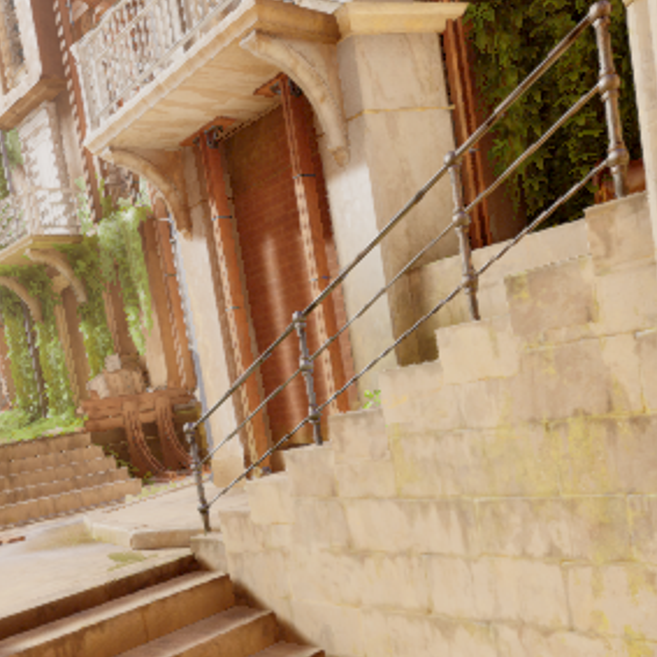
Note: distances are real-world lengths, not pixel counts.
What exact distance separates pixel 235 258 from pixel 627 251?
19.4 feet

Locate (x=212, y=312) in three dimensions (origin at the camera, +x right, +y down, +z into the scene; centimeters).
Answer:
(-153, -15, 961)

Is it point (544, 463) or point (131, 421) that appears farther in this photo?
point (131, 421)

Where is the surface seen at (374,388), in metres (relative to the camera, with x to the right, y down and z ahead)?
(0.44, 0.68, 7.77)

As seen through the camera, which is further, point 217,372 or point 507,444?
point 217,372

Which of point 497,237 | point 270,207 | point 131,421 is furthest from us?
point 131,421

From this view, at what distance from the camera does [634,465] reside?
399cm

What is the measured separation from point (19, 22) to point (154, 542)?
54.5ft

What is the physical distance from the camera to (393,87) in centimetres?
790

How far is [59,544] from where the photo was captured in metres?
7.86

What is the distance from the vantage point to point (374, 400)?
777cm

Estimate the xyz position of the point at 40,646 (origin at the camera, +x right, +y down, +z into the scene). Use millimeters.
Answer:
(-1979, 2183, 4607)

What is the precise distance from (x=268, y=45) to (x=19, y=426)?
615 inches

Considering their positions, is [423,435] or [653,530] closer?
[653,530]

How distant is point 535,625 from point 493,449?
3.51ft

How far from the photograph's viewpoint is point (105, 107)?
9031 mm

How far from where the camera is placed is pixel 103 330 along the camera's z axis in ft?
59.0

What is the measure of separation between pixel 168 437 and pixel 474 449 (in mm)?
10784

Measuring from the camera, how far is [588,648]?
4.13 m

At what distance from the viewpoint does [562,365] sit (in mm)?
4221

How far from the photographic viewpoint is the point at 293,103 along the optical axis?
8.28 metres

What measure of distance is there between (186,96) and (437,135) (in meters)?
2.64

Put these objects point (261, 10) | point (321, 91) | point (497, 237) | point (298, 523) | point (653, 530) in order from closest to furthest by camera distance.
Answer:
point (653, 530)
point (298, 523)
point (261, 10)
point (321, 91)
point (497, 237)
